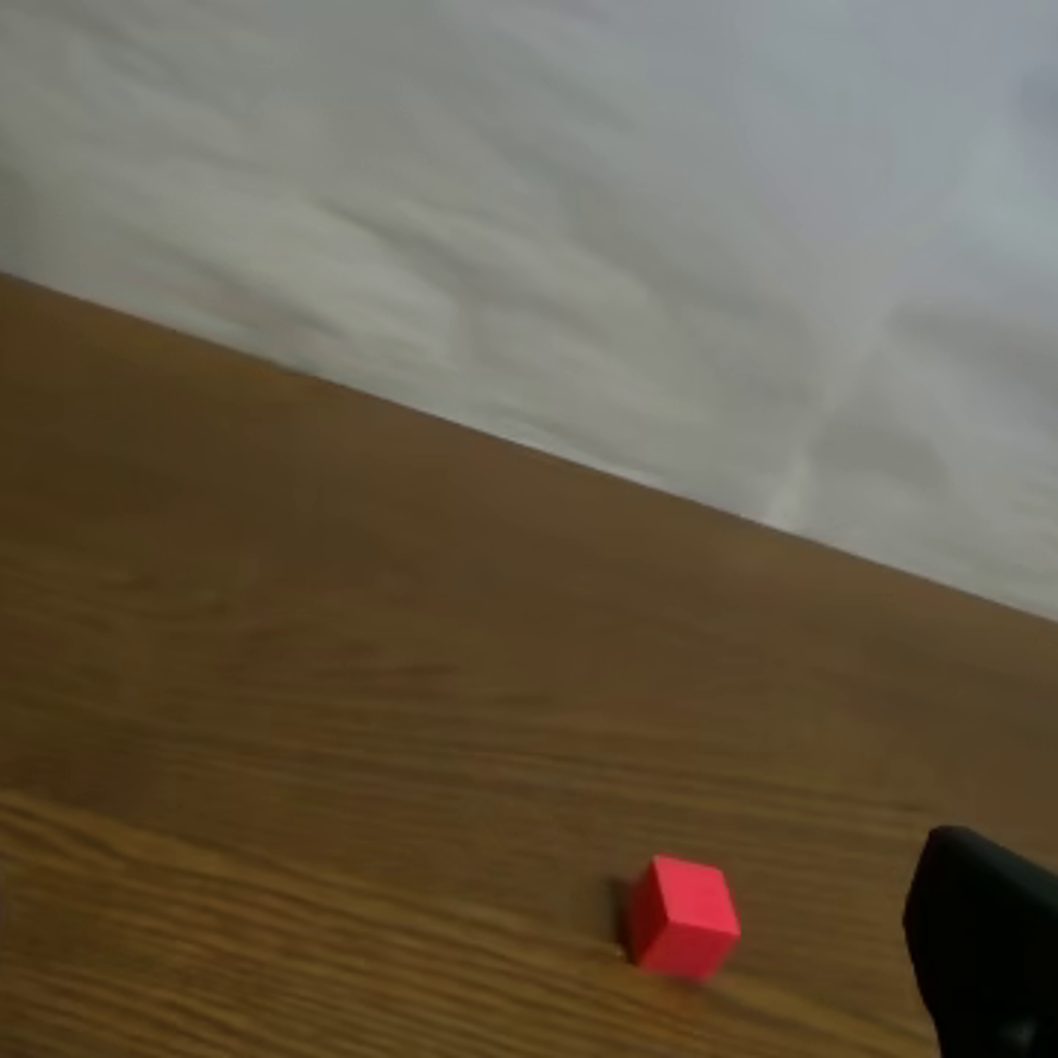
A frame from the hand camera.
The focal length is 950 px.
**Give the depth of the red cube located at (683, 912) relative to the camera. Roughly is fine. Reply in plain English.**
Measured from the camera, the red cube located at (683, 912) is 31 centimetres away.

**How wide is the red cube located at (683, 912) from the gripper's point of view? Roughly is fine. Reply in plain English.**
Edge to edge, the red cube located at (683, 912) spans 4 centimetres.

